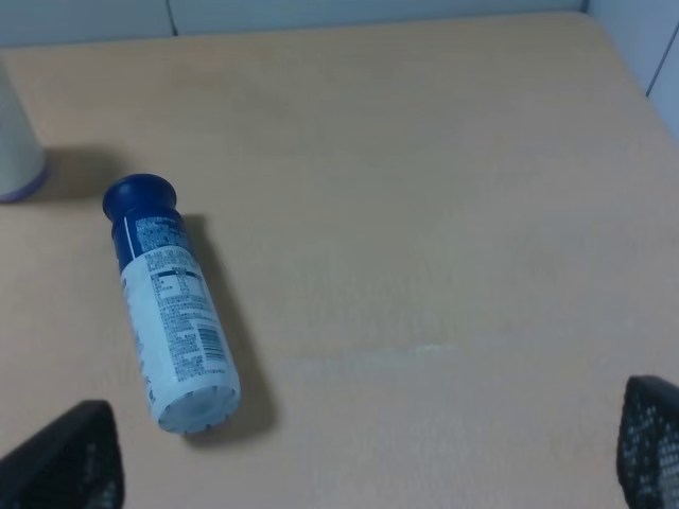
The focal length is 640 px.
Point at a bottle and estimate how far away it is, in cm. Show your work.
Pixel: (189, 375)
Edge pixels: (130, 311), (207, 293)
Size in pixels = √((207 − 130)² + (311 − 293)²) = 79 px
True size ≈ 4.6 cm
Distance from the camera = focal length × true size ÷ size in pixels = 640 × 4.6 ÷ 79 = 37.3 cm
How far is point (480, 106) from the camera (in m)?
0.57
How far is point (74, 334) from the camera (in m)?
0.41
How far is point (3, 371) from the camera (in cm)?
39.6
